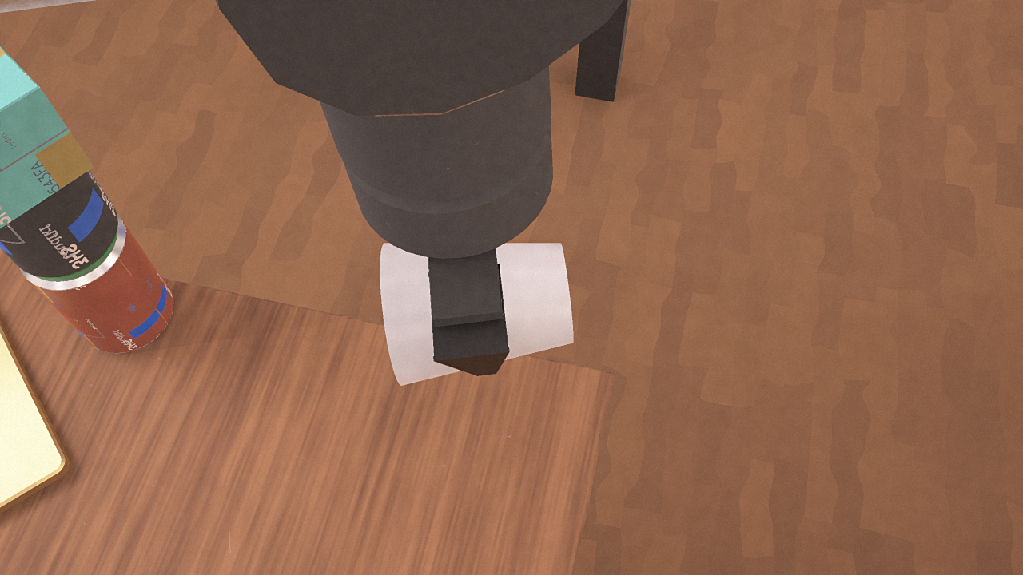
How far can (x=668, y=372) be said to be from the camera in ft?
4.598

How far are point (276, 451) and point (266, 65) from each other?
0.526 meters

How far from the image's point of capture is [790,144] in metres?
1.619

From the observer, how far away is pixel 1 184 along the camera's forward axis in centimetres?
47.9

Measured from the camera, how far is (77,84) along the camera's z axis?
66.79 inches

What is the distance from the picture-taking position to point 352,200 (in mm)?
1563

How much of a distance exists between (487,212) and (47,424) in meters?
0.517

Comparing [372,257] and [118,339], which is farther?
[372,257]

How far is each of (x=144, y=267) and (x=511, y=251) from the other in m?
0.382

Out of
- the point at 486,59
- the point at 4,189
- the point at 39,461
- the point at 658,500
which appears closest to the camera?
the point at 486,59

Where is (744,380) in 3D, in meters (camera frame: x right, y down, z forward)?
(0.362, 0.145, 1.394)

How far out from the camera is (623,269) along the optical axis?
4.897 feet

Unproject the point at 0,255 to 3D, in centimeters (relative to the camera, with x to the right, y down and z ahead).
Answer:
(-42.6, -2.6, 74.8)

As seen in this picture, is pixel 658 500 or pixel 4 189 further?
pixel 658 500

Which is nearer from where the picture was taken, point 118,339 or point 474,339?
point 474,339

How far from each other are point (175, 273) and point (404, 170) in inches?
52.59

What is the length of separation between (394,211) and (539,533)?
0.402 metres

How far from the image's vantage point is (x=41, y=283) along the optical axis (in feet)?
2.003

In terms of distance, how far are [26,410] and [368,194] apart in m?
0.504

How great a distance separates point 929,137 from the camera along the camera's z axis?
5.329ft

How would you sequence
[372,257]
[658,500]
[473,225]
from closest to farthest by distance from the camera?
[473,225], [658,500], [372,257]

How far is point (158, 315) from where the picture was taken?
695mm

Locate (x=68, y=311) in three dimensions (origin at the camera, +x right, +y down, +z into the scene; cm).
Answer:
(-31.6, 1.7, 64.0)
